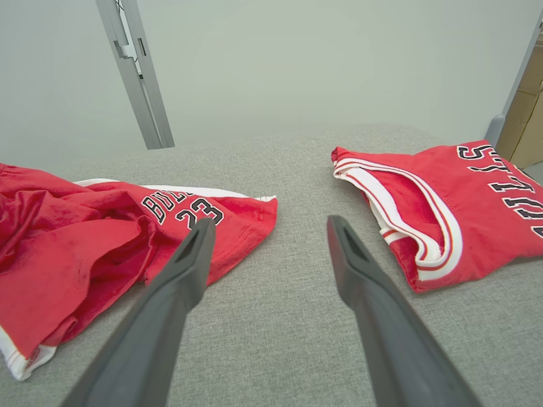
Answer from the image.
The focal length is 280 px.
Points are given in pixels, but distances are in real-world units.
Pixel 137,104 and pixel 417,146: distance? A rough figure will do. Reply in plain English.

Just about 0.62 meters.

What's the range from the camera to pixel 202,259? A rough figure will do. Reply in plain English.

About 0.09 meters.

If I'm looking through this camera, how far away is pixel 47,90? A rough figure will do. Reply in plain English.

Estimated at 0.61 meters.

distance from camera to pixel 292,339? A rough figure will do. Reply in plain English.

The camera is 0.19 meters from pixel 292,339.

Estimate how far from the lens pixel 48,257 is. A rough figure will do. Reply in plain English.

0.20 meters or so.

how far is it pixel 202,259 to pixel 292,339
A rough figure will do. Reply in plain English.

I get 0.13 meters.

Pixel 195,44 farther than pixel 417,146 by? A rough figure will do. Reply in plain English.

0.20 meters.

